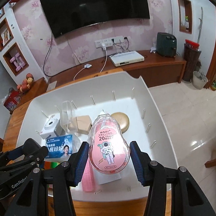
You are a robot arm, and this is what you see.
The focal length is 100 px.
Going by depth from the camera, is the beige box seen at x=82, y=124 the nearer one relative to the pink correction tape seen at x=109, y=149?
no
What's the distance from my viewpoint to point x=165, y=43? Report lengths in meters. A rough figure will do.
approximately 0.85 meters
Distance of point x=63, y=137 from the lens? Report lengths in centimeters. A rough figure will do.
approximately 21 centimeters
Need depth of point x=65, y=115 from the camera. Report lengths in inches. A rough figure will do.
approximately 8 inches
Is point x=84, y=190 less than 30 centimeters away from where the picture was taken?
yes
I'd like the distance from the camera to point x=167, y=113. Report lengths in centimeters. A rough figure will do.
approximately 94 centimeters
